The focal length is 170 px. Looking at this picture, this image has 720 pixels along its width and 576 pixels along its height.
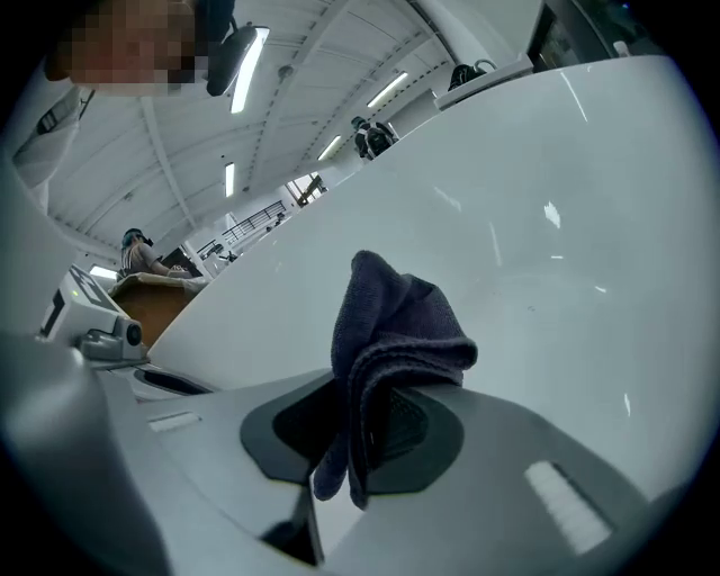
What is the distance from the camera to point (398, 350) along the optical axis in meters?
0.08

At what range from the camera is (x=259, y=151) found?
275.1cm

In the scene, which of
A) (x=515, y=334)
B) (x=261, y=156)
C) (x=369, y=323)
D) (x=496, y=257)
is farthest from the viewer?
(x=261, y=156)

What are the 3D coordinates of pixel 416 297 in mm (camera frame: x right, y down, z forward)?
(36, 8, 106)

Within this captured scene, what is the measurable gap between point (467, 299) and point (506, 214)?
0.941 ft

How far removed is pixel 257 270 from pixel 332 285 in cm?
12.7

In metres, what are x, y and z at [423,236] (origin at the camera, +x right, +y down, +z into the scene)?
(0.175, -0.133, 0.448)

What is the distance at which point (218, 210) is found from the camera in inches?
131.83

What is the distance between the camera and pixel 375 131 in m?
1.61

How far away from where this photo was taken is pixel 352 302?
0.09m

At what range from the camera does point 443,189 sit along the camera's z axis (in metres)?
0.49

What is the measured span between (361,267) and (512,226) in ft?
1.82

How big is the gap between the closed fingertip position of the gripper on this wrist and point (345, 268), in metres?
0.23

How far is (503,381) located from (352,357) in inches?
15.41

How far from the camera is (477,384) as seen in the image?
0.987ft

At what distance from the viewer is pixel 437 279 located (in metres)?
0.43

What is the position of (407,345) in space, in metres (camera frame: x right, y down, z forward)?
(0.024, 0.031, 0.082)

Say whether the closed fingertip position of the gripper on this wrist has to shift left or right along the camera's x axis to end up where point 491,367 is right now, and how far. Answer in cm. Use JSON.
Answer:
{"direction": "right", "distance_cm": 30.0}

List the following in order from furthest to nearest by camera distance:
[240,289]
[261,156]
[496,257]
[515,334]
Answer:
[261,156]
[496,257]
[515,334]
[240,289]

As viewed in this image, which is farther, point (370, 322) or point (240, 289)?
point (240, 289)

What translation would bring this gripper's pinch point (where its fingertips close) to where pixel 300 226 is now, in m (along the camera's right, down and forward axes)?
(-0.093, -0.150, 0.163)

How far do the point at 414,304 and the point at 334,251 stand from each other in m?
0.23

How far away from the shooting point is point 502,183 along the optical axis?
379 mm

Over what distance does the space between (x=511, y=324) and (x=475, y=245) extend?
256 millimetres

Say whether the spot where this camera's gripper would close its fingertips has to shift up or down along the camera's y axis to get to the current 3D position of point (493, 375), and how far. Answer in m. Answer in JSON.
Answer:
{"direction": "down", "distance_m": 0.145}

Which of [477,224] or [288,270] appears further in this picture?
[477,224]

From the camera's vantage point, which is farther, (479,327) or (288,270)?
(479,327)
